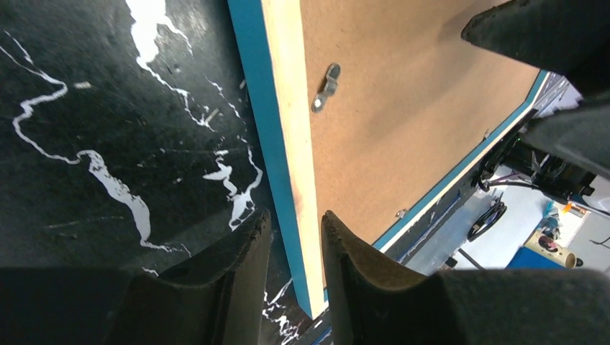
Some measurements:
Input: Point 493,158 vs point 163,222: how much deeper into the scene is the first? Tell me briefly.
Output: Compared with point 163,222, point 493,158 is farther from the lens by 39.7 cm.
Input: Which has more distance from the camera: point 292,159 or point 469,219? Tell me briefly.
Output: For point 469,219 versus point 292,159, the deeper object is point 469,219.
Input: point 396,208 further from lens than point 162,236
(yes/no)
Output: yes
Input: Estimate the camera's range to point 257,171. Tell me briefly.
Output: The z-distance from the camera to point 257,171 is 15.4 cm.
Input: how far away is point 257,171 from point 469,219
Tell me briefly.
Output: Taking depth into account, point 469,219 and point 257,171 are 77.3 cm apart.
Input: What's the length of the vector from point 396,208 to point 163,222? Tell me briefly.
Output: Straight-line distance, point 396,208 to point 163,222: 22.1 cm.
